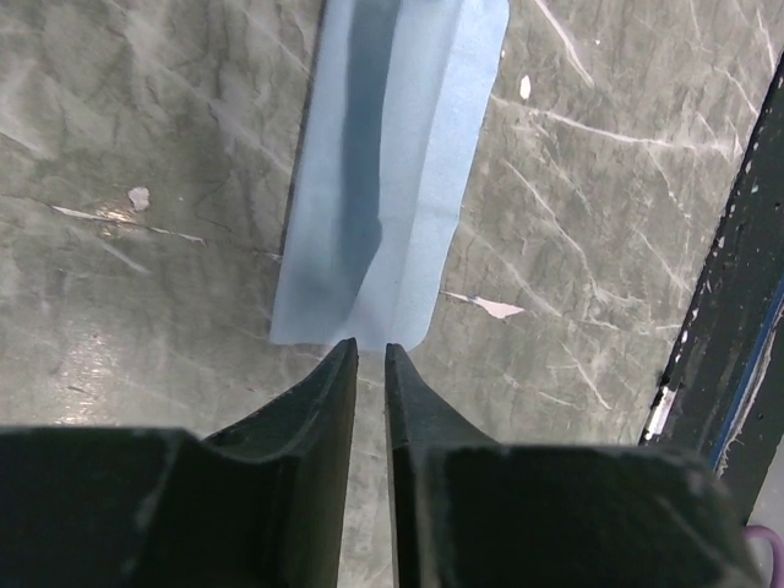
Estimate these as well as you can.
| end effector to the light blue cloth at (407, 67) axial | 8.4 cm |
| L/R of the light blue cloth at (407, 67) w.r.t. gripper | Right |
